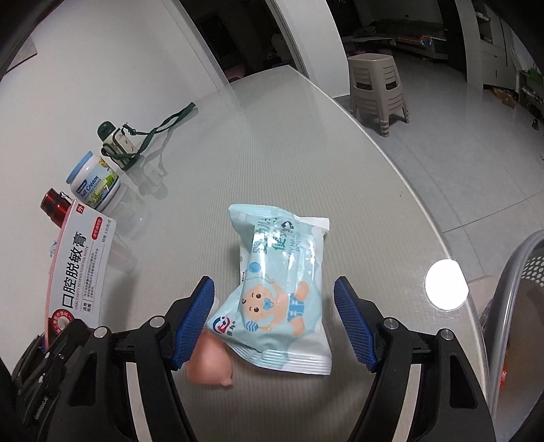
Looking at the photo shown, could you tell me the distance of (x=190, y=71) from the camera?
1393mm

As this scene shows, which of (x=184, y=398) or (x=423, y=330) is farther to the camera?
(x=184, y=398)

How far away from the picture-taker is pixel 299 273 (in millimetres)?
110

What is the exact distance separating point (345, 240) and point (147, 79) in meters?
1.699

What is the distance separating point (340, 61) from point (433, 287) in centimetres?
219.8

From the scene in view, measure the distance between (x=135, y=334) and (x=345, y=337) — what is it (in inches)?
4.41

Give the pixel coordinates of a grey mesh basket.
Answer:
(517, 292)

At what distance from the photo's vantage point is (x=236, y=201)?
0.221 m

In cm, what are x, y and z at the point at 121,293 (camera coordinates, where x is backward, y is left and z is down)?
(-21.6, 20.1, 8.1)

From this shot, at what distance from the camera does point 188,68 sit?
53.72 inches

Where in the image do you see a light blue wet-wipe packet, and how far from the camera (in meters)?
(281, 289), 0.104 meters

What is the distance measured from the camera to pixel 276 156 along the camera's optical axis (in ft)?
0.797

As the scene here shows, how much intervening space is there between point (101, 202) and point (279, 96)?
0.547 meters

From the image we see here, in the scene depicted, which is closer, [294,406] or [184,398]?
[294,406]

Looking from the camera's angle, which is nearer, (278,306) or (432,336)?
(432,336)

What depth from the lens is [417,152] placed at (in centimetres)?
107.6

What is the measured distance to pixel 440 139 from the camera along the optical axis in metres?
1.055

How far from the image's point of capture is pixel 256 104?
39.7 cm

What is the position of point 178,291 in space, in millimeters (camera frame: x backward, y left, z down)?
(-181, 90, 57)
